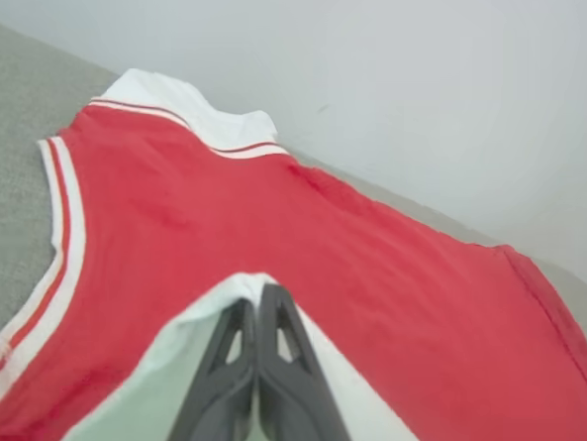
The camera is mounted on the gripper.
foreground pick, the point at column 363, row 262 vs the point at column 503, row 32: the point at column 363, row 262
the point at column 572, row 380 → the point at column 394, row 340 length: 19.2 centimeters
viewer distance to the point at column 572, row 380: 38.9 centimeters
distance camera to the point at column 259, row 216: 31.8 centimeters
